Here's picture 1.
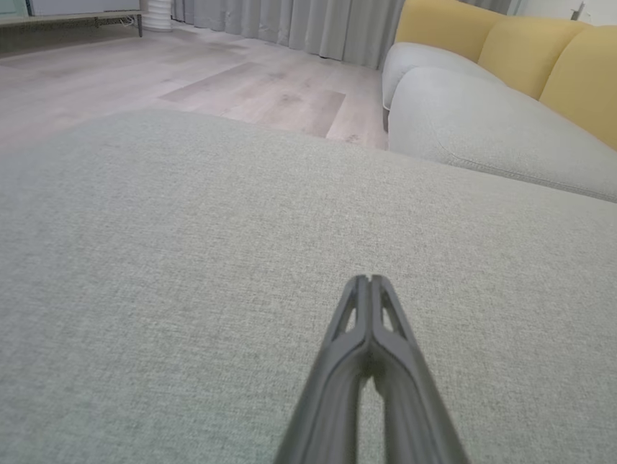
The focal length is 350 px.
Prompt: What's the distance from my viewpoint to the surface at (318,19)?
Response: Estimated at 334.6 cm.

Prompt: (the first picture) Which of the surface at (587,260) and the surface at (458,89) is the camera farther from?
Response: The surface at (458,89) is deeper.

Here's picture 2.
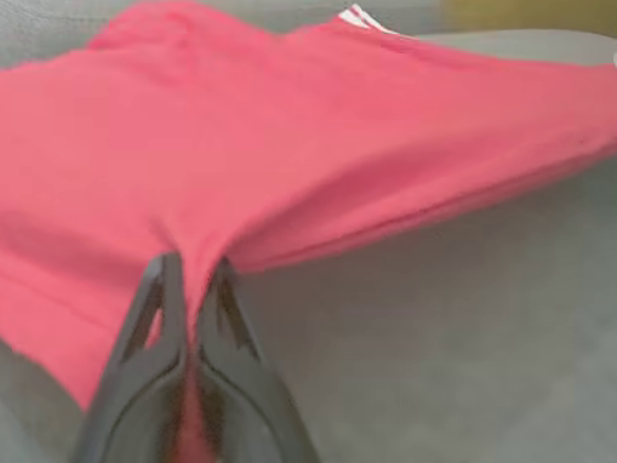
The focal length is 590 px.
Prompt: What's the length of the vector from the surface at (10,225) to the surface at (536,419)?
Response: It's about 17.0 cm.

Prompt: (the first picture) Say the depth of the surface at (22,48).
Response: That's 196.6 cm.

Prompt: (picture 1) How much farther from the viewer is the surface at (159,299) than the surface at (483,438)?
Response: Around 4.7 cm, I think.

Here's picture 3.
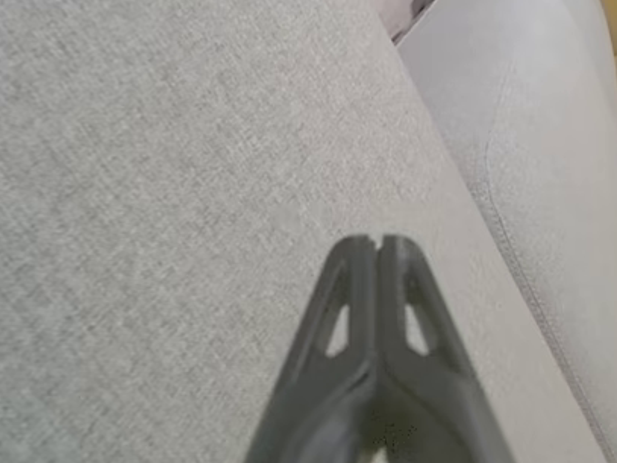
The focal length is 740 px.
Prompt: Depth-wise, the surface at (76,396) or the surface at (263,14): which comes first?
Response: the surface at (76,396)

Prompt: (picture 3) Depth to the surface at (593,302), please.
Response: That's 70.8 cm.

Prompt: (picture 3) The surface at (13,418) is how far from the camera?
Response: About 13.9 cm from the camera.

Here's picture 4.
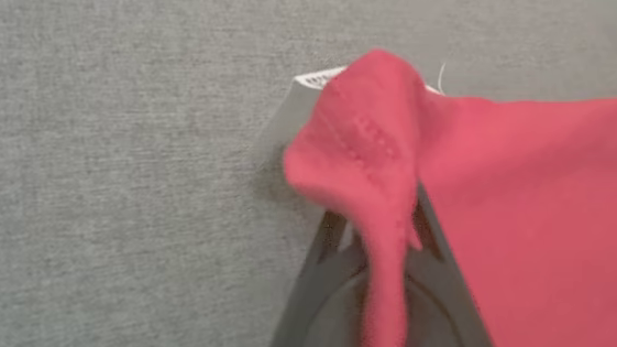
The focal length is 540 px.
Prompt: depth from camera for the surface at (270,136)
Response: Roughly 17.3 cm from the viewpoint.

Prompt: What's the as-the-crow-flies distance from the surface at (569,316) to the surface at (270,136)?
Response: Close to 11.4 cm.

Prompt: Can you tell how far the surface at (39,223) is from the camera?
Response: About 13.8 cm.

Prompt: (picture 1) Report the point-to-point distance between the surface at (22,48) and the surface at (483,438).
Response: It comes to 255.9 cm.

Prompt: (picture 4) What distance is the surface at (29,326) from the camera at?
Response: About 12.8 cm from the camera.

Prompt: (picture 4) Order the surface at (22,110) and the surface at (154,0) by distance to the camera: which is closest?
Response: Going with the surface at (22,110).

